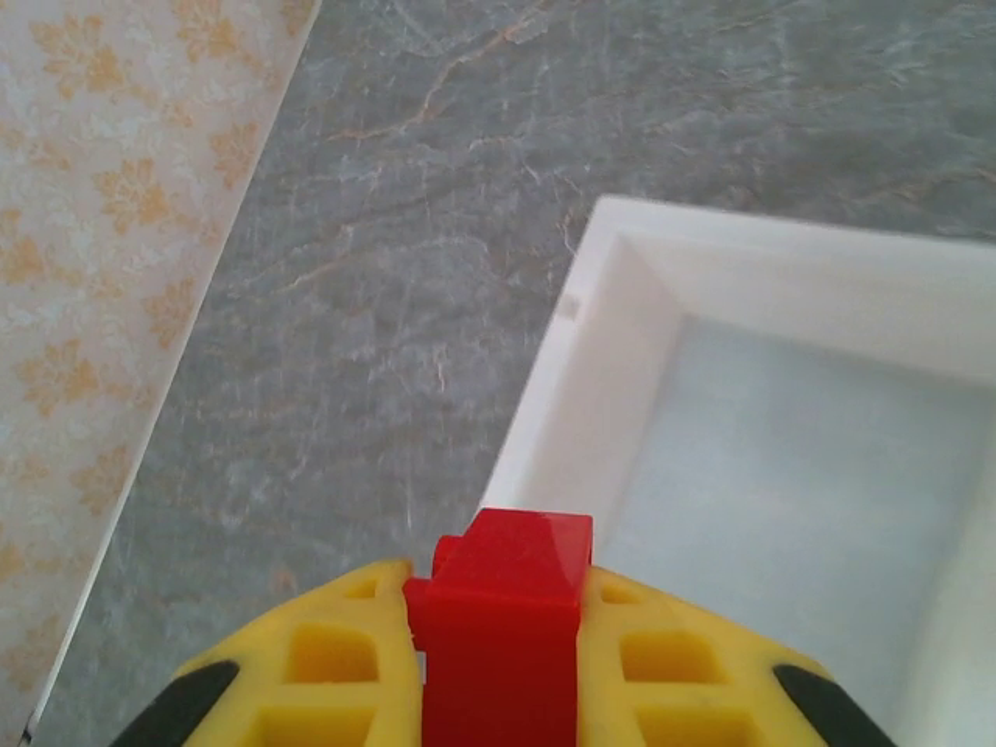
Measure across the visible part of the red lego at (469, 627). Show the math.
Physical size ~ 2.0 cm
Edge pixels: (411, 627), (578, 627)
Apparent size = 578 - 411 = 167 px
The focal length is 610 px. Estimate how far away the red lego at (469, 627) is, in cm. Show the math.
Distance = focal length * physical size / apparent size = 610 * 2.0 / 167 = 7.3 cm
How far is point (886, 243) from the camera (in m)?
0.136
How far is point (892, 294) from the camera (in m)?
0.143
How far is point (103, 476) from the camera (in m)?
0.470
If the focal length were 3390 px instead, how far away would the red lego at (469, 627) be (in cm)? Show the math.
Distance = focal length * physical size / apparent size = 3390 * 2.0 / 167 = 40.6 cm
